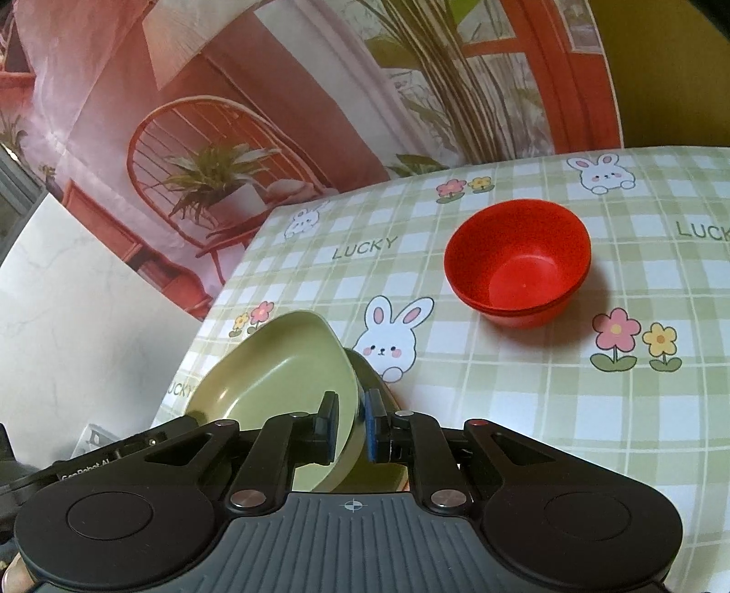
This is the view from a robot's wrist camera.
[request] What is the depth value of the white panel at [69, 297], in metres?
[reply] About 0.931 m
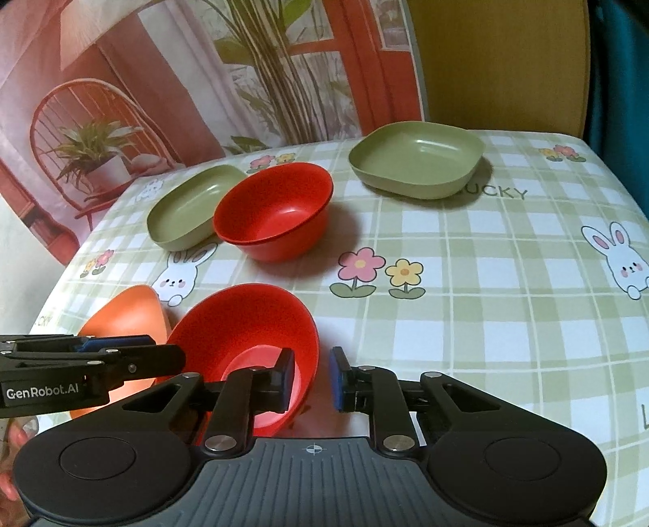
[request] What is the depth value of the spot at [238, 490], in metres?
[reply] About 0.043 m
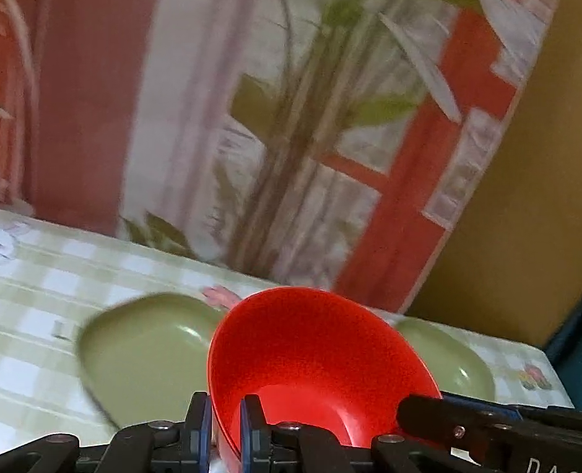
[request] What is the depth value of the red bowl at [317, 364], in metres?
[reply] About 0.222 m
